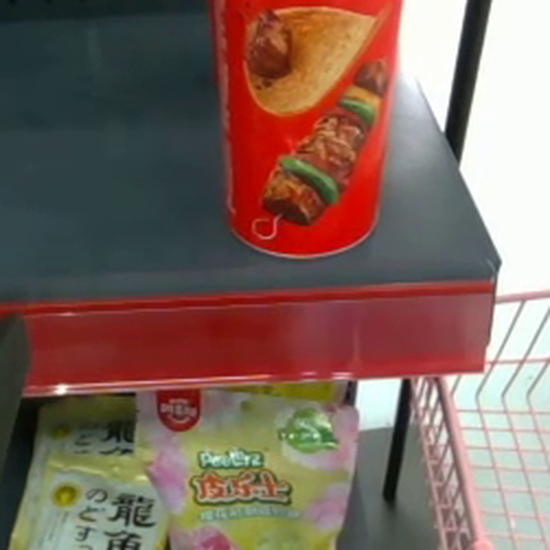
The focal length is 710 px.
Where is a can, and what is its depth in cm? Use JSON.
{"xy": [303, 18], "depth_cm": 22.6}
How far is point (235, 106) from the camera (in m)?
0.258
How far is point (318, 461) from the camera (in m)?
0.549
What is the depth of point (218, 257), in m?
0.300
